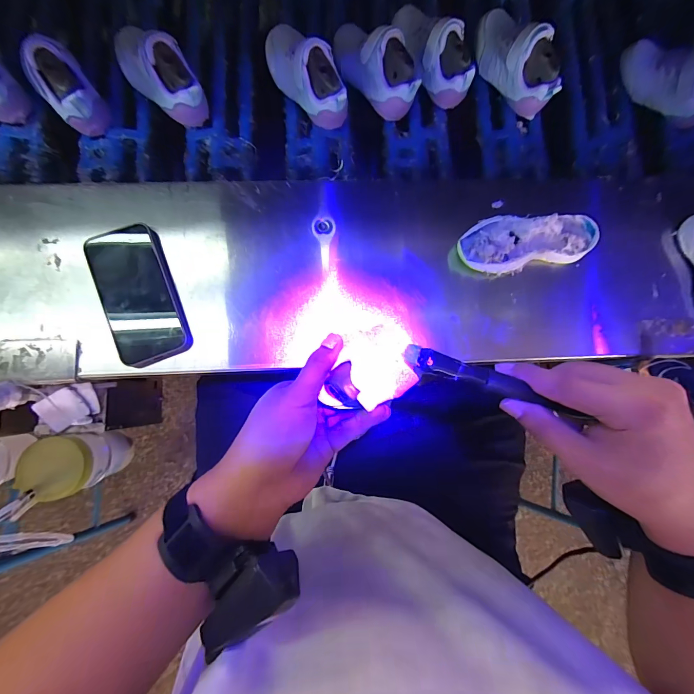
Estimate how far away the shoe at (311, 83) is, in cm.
45.9
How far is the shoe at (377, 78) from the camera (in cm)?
46.6
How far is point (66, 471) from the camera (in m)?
0.44
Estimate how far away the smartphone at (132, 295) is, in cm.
40.9
